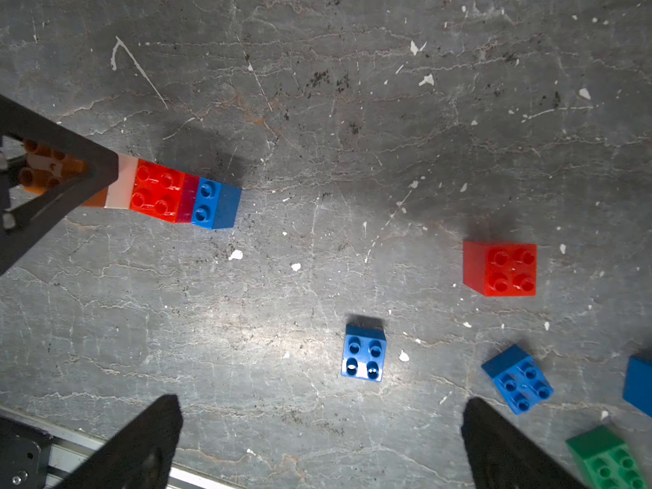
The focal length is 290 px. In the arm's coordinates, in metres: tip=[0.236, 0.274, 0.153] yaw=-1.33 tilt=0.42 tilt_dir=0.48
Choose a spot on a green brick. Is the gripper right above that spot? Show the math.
Green brick: pixel (600, 451)
Going straight down, the gripper lands at: (345, 301)
Offset right in the picture ≈ 0.189 m
Offset up in the picture ≈ -0.096 m
Picture right, in the arm's axes = (cos(yaw), sin(yaw)) = (cos(-1.33), sin(-1.33)) = (0.238, -0.971)
Picture up, in the arm's axes = (-sin(yaw), cos(yaw)) = (0.971, 0.238)
Move = offset right · picture right + offset up · picture up = 0.189 · (0.238, -0.971) + (-0.096) · (0.971, 0.238) = (-0.048, -0.206) m
Target = tip + move = (0.236, 0.274) + (-0.048, -0.206) = (0.188, 0.068) m
Length of the move = √((-0.048)² + (-0.206)²) = 0.212 m
Lined up (within 0.02 m)? 0.212 ≥ 0.02, so no
